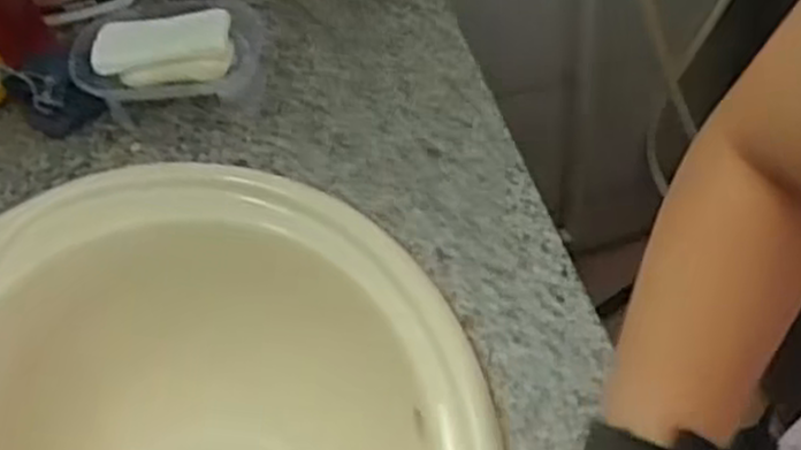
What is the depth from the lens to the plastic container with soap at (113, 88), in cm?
77.7
